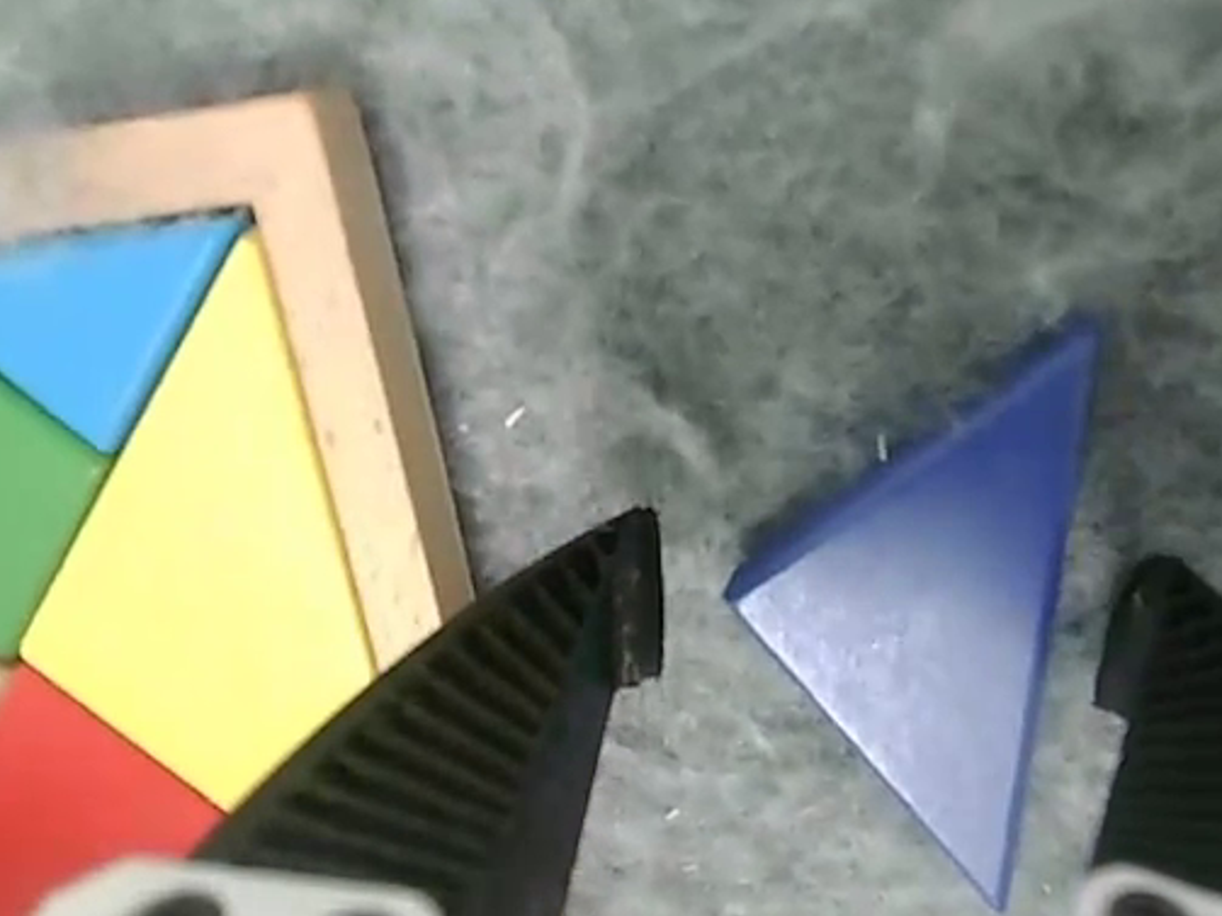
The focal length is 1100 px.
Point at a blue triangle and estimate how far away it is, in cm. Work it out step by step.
Position in the image: (904, 603)
Edge pixels: (746, 563), (1053, 615)
Size in pixels = √((1053 − 746)² + (615 − 563)²) = 311 px
True size ≈ 3.5 cm
Distance = focal length × true size ÷ size in pixels = 1100 × 3.5 ÷ 311 = 12.4 cm
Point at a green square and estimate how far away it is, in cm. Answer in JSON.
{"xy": [20, 479], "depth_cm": 14.4}
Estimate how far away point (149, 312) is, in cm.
13.3
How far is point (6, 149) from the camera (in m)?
0.134
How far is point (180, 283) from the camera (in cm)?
13.1
